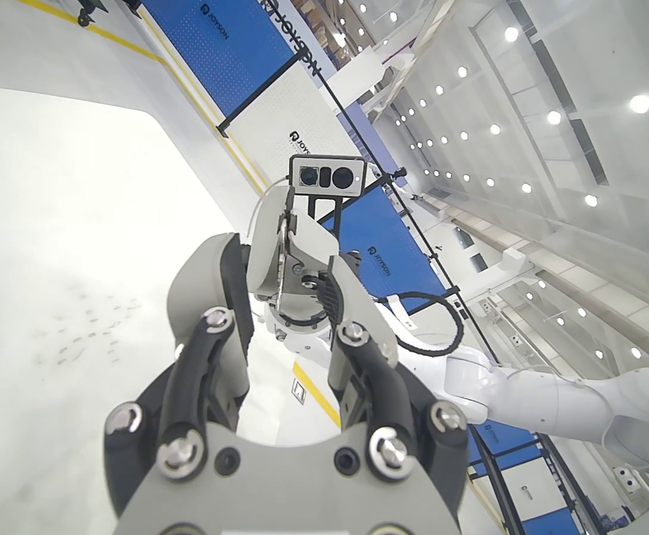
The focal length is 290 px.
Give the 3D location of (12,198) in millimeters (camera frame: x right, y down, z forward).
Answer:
(-311, -69, 237)

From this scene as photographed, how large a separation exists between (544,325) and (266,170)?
6.468 metres

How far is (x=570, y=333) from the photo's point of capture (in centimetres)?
587.9

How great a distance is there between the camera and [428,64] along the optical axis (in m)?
6.314

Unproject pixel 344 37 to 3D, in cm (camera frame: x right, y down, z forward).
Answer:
(48.8, -550.7, 665.2)

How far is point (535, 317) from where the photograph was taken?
634.4 centimetres

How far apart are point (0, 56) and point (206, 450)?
6.407 ft

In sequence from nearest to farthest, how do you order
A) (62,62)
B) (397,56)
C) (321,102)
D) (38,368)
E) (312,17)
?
(38,368)
(62,62)
(321,102)
(397,56)
(312,17)

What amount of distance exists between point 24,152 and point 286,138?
291.5 cm

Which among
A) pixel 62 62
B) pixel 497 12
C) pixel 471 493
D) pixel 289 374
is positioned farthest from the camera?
pixel 497 12

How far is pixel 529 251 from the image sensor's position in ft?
20.379

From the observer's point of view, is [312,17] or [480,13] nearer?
[480,13]

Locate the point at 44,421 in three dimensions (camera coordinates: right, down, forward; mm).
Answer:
(-218, 122, 189)

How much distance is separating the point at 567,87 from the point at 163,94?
5539 millimetres

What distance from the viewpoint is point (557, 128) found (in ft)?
16.005

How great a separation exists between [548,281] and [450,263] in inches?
72.36

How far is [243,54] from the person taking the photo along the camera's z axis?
2.623 metres

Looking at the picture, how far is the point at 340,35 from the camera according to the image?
6634mm

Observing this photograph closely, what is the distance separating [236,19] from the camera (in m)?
2.504

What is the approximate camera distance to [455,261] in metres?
6.571

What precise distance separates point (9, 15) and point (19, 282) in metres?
2.060

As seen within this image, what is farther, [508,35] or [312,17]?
[312,17]

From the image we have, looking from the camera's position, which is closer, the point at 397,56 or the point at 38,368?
the point at 38,368
